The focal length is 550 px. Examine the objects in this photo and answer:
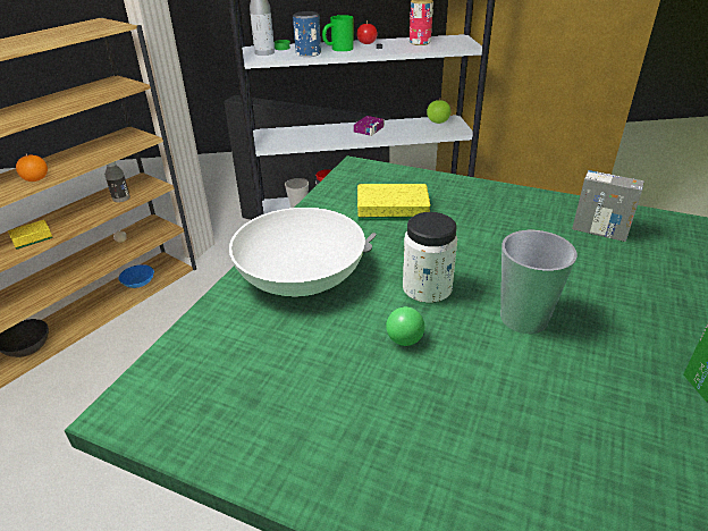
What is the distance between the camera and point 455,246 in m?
0.645

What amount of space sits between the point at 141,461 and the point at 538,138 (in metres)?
1.748

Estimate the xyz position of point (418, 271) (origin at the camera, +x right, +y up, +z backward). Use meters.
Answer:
(0.076, -0.007, -0.653)

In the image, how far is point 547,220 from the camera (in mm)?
834

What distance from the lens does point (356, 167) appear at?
0.992 m

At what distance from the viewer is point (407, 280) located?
0.674 m

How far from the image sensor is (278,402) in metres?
0.560

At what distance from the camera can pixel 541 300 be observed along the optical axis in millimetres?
597

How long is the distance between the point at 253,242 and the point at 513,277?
0.346 m

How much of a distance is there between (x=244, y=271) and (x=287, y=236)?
0.136 meters

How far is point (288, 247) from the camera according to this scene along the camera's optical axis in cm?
76.9

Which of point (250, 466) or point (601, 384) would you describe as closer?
point (250, 466)

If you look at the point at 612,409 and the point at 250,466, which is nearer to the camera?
the point at 250,466

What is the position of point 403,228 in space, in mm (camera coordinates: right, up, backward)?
(73, 55, -823)

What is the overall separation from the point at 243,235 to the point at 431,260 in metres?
0.258

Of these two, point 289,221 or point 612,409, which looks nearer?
point 612,409

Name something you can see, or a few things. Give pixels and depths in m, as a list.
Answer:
- bowl (297, 251): 0.769 m
- sponge (392, 201): 0.835 m
- cup (533, 285): 0.584 m
- jar (429, 256): 0.635 m

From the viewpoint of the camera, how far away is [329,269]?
735mm
